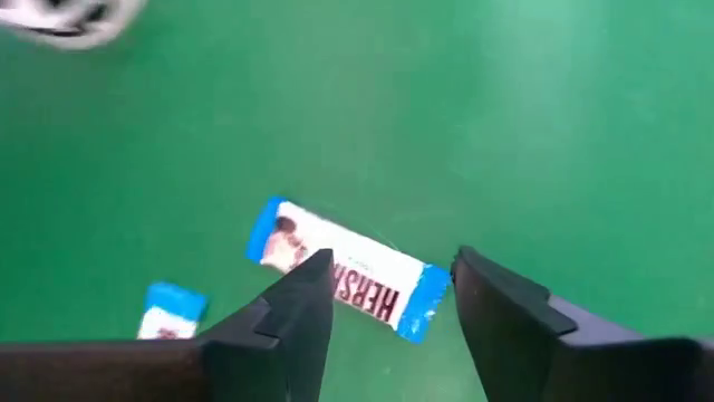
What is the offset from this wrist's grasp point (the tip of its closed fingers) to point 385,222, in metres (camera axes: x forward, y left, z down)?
(0.053, 0.001, -0.009)

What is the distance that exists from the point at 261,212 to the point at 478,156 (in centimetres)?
10.6

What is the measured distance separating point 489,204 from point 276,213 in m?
0.10

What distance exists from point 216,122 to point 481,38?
0.14 meters

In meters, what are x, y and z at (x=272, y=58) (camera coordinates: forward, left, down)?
(0.196, 0.049, -0.078)

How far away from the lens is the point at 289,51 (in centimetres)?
19.3

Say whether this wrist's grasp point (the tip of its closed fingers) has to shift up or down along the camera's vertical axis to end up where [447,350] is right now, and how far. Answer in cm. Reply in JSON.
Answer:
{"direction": "down", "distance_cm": 4.1}

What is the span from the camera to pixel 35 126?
247 millimetres

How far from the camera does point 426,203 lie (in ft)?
0.52

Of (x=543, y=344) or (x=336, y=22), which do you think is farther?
(x=336, y=22)

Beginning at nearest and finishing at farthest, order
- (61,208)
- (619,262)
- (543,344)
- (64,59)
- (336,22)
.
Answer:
(543,344) → (619,262) → (336,22) → (61,208) → (64,59)

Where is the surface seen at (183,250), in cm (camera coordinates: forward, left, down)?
(19.3, 9.6, 2.6)

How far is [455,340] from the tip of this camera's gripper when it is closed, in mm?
59

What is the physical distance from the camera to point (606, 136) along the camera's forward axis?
0.14m

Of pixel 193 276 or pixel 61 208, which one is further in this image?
pixel 61 208

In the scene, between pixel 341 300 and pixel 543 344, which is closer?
pixel 543 344

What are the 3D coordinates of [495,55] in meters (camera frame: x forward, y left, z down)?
(0.160, -0.059, -0.065)

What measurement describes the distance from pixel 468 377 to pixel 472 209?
6.7 centimetres

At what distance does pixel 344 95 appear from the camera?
179 millimetres

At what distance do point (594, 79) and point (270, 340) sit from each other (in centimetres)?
15.7

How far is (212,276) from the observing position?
0.18 m

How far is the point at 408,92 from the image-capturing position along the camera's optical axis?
16.9 centimetres

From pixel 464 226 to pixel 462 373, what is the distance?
2.31 inches

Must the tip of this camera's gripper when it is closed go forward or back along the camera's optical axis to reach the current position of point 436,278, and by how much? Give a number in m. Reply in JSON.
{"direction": "forward", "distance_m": 0.042}

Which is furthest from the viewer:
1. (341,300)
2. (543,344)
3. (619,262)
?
(341,300)

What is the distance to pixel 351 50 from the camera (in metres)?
0.18

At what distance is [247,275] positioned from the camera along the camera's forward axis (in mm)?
179
